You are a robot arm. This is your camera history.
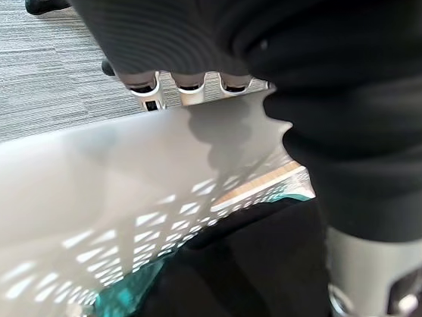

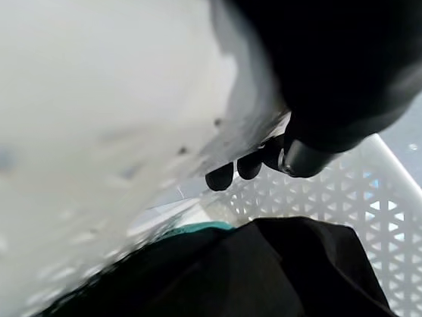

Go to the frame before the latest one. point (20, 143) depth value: 6.1 cm.
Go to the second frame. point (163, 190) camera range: 7.1 cm.
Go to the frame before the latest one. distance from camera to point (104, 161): 7.1 cm.
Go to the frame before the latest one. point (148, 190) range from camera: 7.8 cm.
